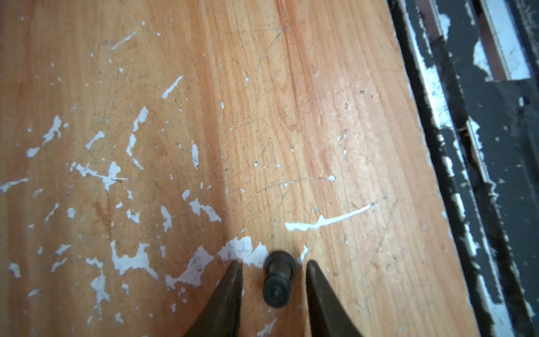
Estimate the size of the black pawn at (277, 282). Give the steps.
Physical size ≈ 2.7 cm
Edges: (275, 307), (281, 250)
Size in the image = √((281 − 275)² + (307 − 250)²) = 57 px
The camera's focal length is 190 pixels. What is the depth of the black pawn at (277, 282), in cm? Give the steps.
Depth = focal length × physical size ÷ size in the image = 190 × 2.7 ÷ 57 = 9.0 cm
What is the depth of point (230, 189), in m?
0.116
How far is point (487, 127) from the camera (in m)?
0.111
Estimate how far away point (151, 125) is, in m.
0.125
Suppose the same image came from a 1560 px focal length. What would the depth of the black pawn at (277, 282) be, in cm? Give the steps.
Depth = focal length × physical size ÷ size in the image = 1560 × 2.7 ÷ 57 = 73.9 cm
